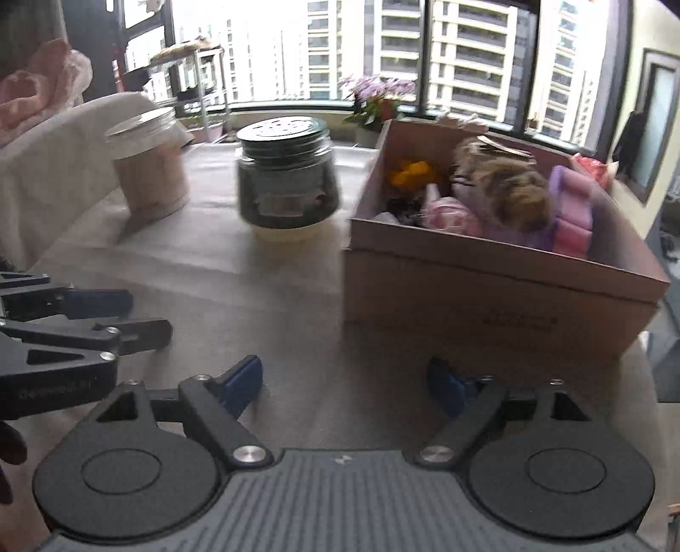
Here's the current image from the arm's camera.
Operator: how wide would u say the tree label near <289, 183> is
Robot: 4.7cm wide.
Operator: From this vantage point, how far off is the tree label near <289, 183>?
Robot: I'd say 21.2cm.
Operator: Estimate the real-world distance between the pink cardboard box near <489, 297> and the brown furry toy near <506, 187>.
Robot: ~7.3cm
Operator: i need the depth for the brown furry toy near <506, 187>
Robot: It's about 16.7cm away.
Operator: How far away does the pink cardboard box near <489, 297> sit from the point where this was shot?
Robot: The depth is 15.1cm.
